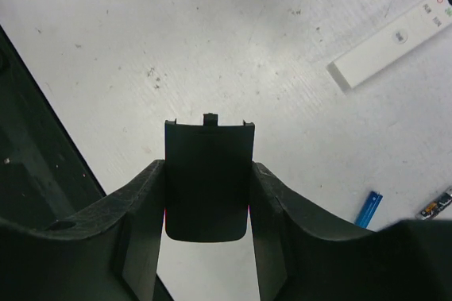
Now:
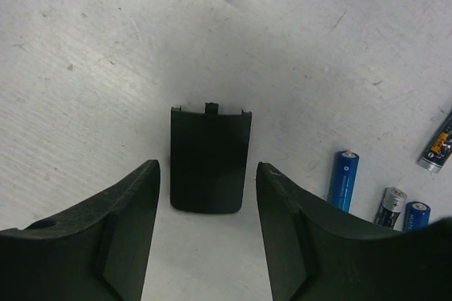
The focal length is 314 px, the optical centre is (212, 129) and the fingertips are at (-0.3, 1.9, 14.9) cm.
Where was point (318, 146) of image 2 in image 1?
[361, 183]
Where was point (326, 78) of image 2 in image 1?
[378, 148]
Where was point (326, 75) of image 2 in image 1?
[379, 146]
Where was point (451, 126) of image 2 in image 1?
[439, 201]
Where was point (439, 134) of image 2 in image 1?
[431, 203]
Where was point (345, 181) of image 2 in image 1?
[369, 208]
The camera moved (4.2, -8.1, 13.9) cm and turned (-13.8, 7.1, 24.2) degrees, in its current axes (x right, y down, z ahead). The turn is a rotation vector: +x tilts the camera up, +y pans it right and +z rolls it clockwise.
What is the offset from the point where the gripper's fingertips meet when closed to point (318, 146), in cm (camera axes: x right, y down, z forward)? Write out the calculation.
In image 1: (361, 183)
Lens distortion: small
Without the rotation = (361, 183) rotated by (13.8, -7.1, -24.2) degrees = (311, 53)
Parallax in y = 53 - 146 = -93 px
Pixels from centre = 53 - 129 = -76 px
Depth = (focal length * move down - pixels from centre * move ahead) / parallax = (314 * (-8.1) - (-76) * 13.9) / (-93) = (-2543.4 - (-1056.4)) / (-93) = -1487 / (-93) = 16.0 cm
Right of the camera = (x - centre x) * depth / focal length = (318 - 212) * 16.0 / 314 = 5.4 cm
Down from the camera = (y - centre y) * depth / focal length = (146 - 129) * 16.0 / 314 = 0.9 cm
From the fingertips = (right, down, depth) - fingertips = (5.4, 0.9, 16.0) - (-0.3, 1.9, 14.9) = (5.7, -1.0, 1.1) cm
Would the fingertips close on that exact spot? no
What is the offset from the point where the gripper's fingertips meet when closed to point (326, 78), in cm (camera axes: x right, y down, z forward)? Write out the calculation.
In image 1: (378, 148)
Lens distortion: small
Without the rotation = (378, 148) rotated by (13.8, -7.1, -24.2) degrees = (315, 14)
Parallax in y = 14 - 78 = -64 px
Pixels from centre = 14 - 129 = -115 px
Depth = (focal length * move down - pixels from centre * move ahead) / parallax = (314 * (-8.1) - (-115) * 13.9) / (-64) = (-2543.4 - (-1598.5)) / (-64) = -944.9 / (-64) = 14.8 cm
Right of the camera = (x - centre x) * depth / focal length = (326 - 212) * 14.8 / 314 = 5.4 cm
Down from the camera = (y - centre y) * depth / focal length = (78 - 129) * 14.8 / 314 = -2.4 cm
From the fingertips = (right, down, depth) - fingertips = (5.4, -2.4, 14.8) - (-0.3, 1.9, 14.9) = (5.7, -4.3, -0.1) cm
Would the fingertips close on that exact spot? no
